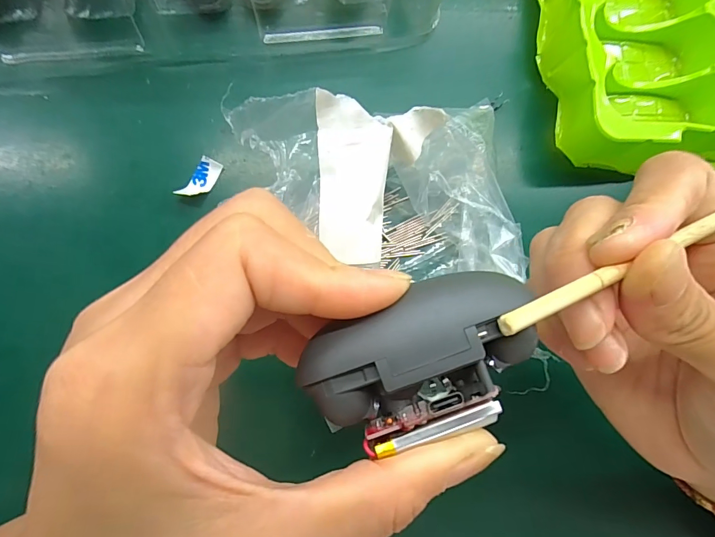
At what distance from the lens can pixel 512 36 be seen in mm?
222

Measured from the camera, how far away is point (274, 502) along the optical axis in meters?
0.09

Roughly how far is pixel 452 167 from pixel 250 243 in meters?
0.15

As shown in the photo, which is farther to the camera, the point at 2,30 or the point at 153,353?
the point at 2,30

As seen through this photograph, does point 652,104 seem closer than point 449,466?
No

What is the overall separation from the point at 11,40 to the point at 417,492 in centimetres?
26.2

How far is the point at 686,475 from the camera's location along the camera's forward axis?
0.15 m

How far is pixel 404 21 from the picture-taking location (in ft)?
0.69

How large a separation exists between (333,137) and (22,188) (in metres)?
0.15

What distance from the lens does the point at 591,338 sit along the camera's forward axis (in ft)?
0.36

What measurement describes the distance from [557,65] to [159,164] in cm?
22.2

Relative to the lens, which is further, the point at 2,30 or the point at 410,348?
the point at 2,30

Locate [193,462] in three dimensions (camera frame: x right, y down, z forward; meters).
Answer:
(-0.034, 0.040, 0.084)

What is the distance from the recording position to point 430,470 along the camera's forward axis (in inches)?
3.89

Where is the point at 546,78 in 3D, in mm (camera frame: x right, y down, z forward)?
(98, -98, 212)

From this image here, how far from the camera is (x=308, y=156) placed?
0.544ft

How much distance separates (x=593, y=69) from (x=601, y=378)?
13.6 cm

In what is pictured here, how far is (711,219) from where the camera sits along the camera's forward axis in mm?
118

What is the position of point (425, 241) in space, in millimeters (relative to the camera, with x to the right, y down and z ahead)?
(35, -14, 208)

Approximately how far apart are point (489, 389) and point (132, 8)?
0.754ft

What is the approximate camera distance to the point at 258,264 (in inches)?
3.41

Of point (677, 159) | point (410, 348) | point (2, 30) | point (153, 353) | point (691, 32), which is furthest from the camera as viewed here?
point (691, 32)

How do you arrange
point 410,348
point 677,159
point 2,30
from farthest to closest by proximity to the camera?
point 2,30, point 677,159, point 410,348
